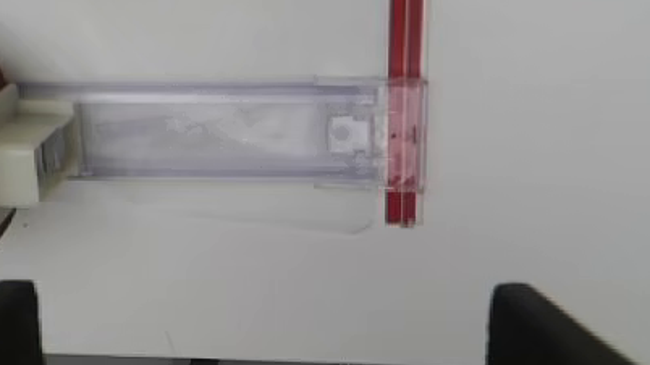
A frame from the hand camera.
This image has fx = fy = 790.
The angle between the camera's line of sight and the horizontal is 68°.
